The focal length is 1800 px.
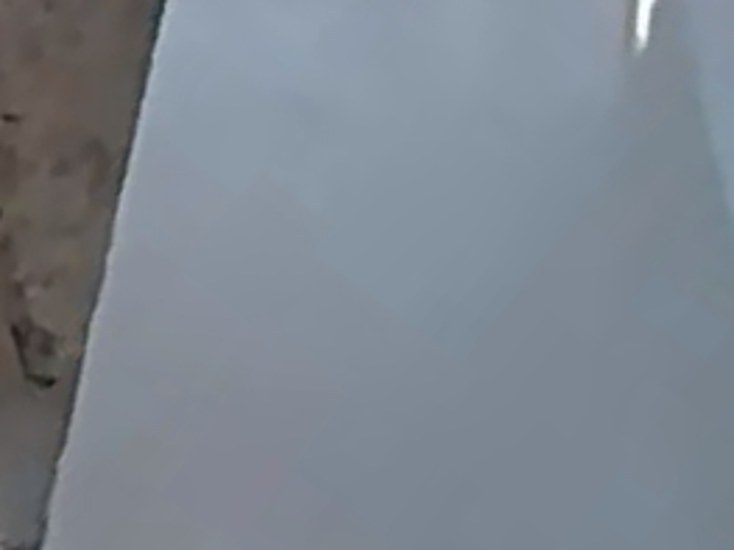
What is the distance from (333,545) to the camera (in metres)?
0.434

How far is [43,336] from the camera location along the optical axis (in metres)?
0.861

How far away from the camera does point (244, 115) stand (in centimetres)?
55.5

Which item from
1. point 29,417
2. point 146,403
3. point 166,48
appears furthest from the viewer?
point 29,417

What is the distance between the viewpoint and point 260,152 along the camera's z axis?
0.543 m

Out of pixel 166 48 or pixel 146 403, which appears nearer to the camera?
pixel 146 403

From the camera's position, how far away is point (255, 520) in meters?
0.446

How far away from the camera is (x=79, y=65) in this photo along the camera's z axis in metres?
0.759

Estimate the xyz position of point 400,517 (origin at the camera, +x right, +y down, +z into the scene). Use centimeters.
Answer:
(0.8, 5.8, 43.3)

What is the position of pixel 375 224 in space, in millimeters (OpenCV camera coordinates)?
(2, -14, 511)

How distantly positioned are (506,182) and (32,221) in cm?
36.0

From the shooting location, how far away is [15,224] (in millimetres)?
811

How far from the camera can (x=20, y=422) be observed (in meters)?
0.908

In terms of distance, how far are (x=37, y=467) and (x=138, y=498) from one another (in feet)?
1.581

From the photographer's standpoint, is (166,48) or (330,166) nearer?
(330,166)

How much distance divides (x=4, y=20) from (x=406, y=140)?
0.881ft

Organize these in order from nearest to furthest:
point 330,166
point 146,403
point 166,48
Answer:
point 146,403
point 330,166
point 166,48

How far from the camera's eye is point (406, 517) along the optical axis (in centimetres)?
43.2

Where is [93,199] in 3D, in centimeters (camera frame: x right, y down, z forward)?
(-12.3, -3.4, 80.6)

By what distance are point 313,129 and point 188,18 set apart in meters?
0.075

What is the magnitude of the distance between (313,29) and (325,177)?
0.237 feet

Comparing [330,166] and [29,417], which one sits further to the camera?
[29,417]

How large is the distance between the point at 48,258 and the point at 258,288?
34.8 cm
